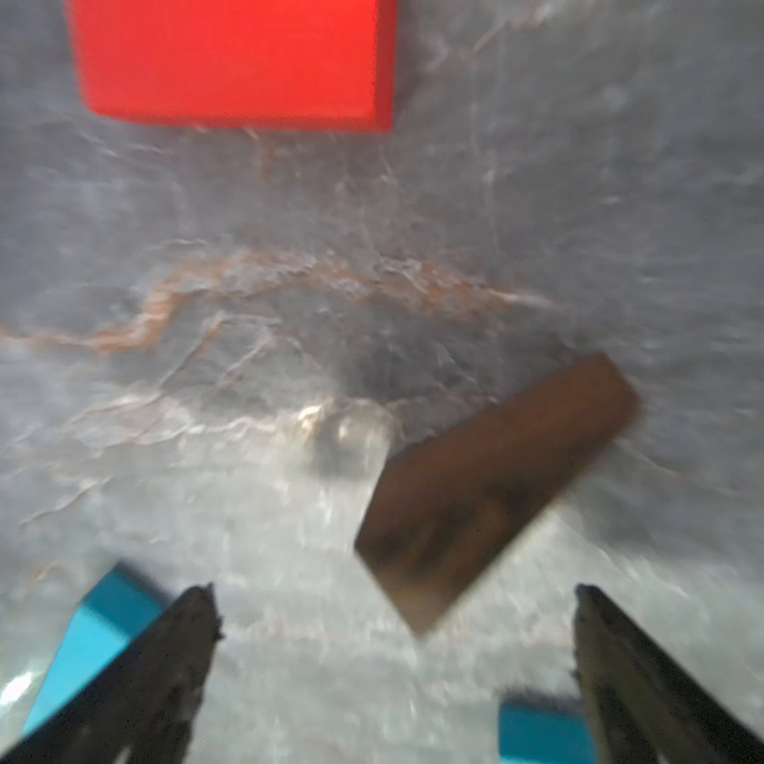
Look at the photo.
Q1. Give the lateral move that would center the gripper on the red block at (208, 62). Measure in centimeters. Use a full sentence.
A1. For the fingers to line up with the red block at (208, 62), the hand should shift 3.4 cm to the left.

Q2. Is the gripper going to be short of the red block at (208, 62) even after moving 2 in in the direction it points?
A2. no

